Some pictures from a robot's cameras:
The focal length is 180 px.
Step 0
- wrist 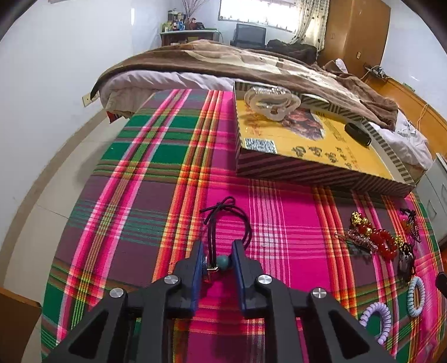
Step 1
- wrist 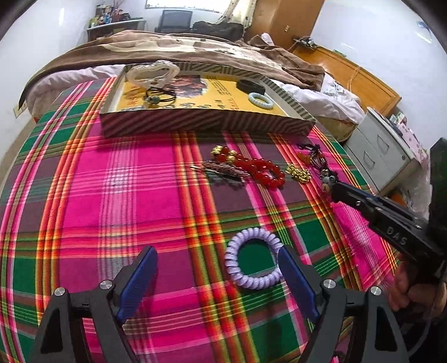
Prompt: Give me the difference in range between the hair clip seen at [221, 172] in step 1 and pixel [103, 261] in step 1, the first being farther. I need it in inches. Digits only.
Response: 3.0

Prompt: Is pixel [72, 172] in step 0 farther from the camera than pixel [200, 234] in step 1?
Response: Yes.

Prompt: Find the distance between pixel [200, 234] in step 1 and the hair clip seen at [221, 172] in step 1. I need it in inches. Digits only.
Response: 2.7

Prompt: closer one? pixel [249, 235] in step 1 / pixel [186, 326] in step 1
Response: pixel [186, 326] in step 1

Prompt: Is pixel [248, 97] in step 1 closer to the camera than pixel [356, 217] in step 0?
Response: No.

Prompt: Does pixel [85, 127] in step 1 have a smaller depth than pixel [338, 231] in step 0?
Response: No.

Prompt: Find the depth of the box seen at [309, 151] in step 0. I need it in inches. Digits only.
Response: 8.9

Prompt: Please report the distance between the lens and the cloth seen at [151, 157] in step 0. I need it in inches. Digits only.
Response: 7.6

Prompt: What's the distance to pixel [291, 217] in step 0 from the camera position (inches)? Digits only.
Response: 6.2

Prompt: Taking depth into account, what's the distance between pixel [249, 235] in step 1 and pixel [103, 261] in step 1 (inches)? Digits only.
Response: 4.7

